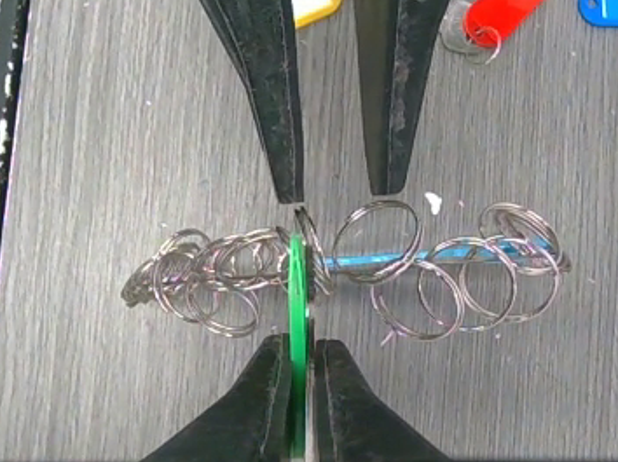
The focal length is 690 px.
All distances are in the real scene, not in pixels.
The estimated distance from pixel <433, 410> to pixel <121, 415> is 5.5 in.
Judging by eye, pixel <9, 293> is 11.9 in from the camera.
The camera is separated from pixel <164, 166> by 12.2 in.
In camera coordinates, pixel <16, 40> has a depth of 12.3 in.
Looking through the camera, pixel <212, 384> is about 11.9 in away.
In camera coordinates, pixel <278, 222> has a depth of 12.2 in.
The distance between the lens and pixel <121, 415> is 11.8 in.
The distance from the camera to pixel <433, 410> is 12.1 in.
